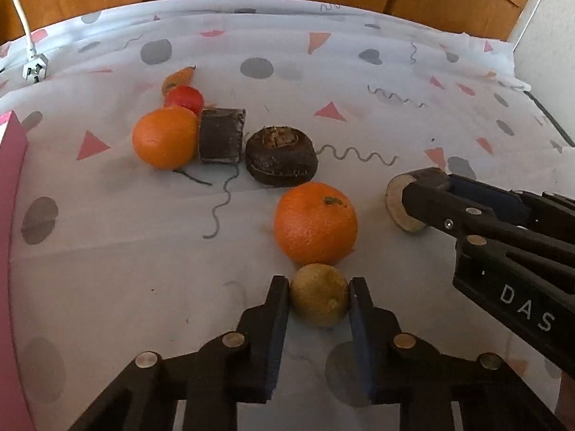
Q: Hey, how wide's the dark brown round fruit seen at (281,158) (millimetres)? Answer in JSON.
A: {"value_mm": 41}
